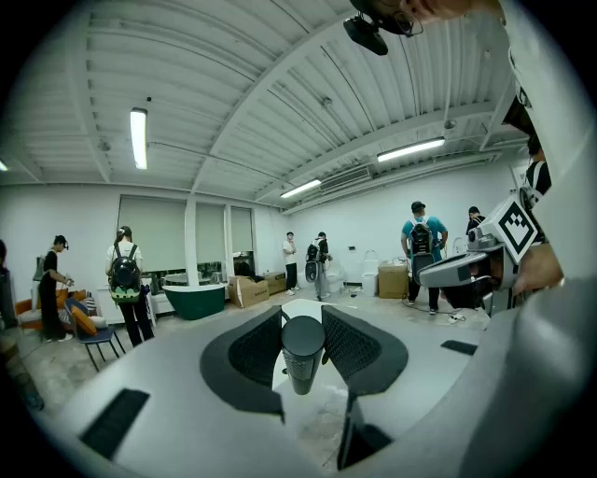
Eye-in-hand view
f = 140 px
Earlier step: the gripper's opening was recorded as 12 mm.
Prompt: distance from the surface at (253, 304) to the dark green tub at (196, 299)?
Response: 1.20 meters

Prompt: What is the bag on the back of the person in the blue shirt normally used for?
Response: It is a backpack, normally used for carrying personal belongings on the back.

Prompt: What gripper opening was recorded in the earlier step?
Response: The recorded gripper opening was 12 mm.

Prompt: If I'm looking through this camera, how far away is the dark green tub at (196, 299)?
Response: 2.05 meters

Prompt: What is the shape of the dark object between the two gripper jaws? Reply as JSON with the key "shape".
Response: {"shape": "cylinder"}

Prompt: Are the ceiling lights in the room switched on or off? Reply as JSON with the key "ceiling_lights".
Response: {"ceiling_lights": "on"}

